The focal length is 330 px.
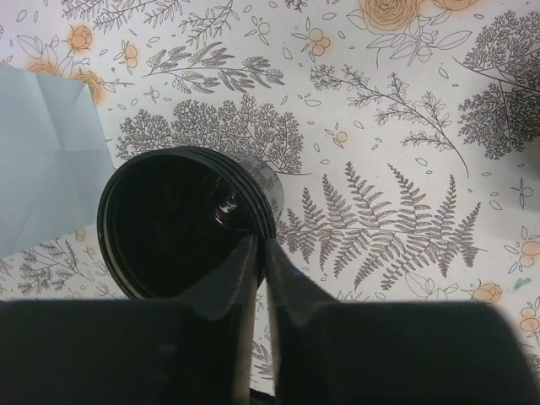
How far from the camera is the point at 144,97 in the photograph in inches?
10.37

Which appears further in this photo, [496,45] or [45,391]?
[496,45]

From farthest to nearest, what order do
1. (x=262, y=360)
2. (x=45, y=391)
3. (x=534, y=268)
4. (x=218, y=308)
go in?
(x=262, y=360) → (x=534, y=268) → (x=218, y=308) → (x=45, y=391)

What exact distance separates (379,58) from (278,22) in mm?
74

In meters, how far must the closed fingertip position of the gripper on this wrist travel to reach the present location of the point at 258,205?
0.023

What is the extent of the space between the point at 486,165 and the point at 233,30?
0.202m

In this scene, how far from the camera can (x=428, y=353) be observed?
30mm

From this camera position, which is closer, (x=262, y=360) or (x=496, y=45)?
(x=496, y=45)

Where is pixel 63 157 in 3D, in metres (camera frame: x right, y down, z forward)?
(-0.140, -0.034, 0.230)

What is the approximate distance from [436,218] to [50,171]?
0.272 meters

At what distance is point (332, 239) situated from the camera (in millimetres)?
260

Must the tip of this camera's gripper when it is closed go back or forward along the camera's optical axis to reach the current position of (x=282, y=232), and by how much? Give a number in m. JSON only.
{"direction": "forward", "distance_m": 0.117}

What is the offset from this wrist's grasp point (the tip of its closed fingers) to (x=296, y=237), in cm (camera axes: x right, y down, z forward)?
(2.8, 0.8, 11.6)

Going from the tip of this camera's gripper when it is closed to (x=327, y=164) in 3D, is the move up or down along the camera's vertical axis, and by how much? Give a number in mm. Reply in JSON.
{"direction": "up", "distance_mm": 48}

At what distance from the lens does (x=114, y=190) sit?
0.562ft

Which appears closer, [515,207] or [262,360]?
[515,207]

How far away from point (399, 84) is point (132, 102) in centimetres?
20.3

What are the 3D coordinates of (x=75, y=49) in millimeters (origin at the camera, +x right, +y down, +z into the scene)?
(-152, -127, 265)

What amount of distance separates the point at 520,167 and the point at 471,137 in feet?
0.127

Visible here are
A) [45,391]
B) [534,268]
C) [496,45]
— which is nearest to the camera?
[45,391]

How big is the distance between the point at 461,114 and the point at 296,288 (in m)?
0.202

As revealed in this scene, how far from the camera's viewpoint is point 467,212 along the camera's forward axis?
23.6 cm

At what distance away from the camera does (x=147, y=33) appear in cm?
25.1

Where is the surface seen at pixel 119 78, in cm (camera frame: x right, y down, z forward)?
(-11.6, -10.2, 26.4)

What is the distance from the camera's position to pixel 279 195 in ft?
0.834

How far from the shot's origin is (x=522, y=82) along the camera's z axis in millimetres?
211

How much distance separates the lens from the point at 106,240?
0.584ft
